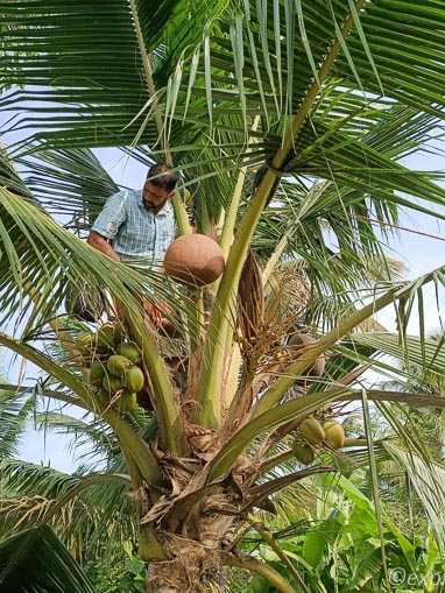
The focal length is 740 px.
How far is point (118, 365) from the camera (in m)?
2.438
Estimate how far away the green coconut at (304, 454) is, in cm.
271.0
